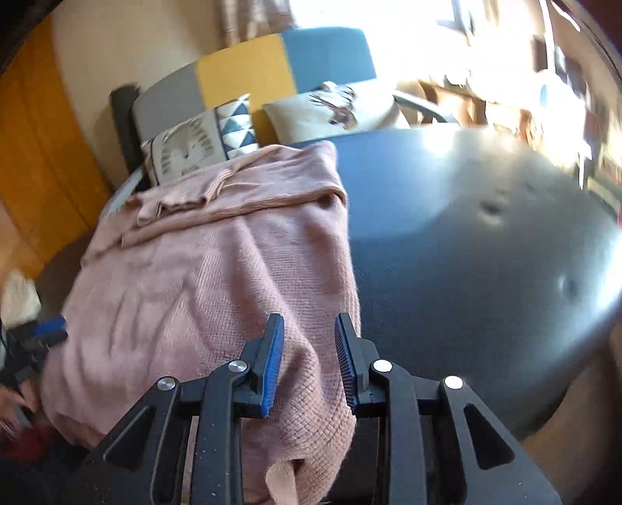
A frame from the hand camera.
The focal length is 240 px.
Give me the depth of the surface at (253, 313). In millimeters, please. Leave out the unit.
169
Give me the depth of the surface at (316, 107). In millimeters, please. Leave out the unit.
676
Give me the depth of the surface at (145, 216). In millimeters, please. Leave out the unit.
305
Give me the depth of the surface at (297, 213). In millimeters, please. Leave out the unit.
246
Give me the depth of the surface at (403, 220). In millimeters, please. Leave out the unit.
236
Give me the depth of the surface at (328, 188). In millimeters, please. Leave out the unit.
246
